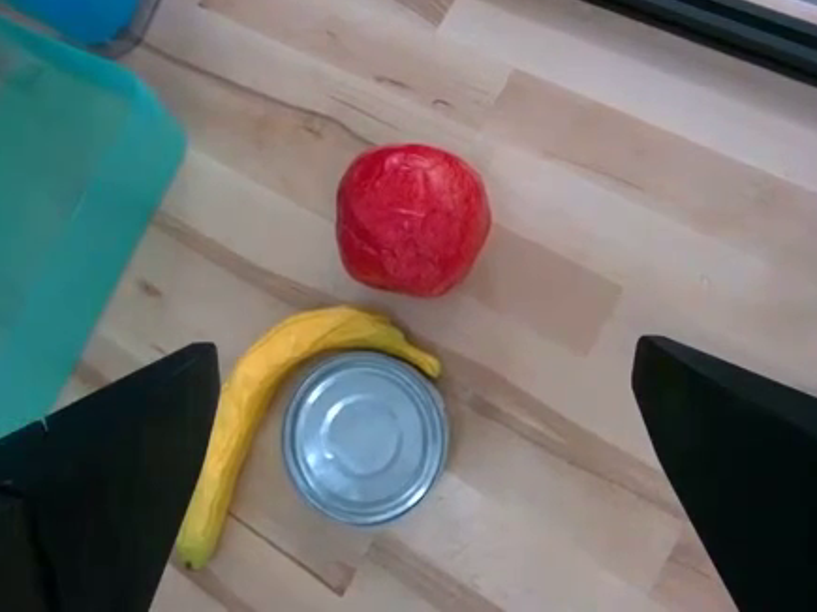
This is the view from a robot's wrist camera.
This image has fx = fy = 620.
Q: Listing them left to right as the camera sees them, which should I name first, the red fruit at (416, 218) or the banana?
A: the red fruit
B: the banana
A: B: the banana
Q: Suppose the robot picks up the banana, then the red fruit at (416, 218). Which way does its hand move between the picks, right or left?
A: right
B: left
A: A: right
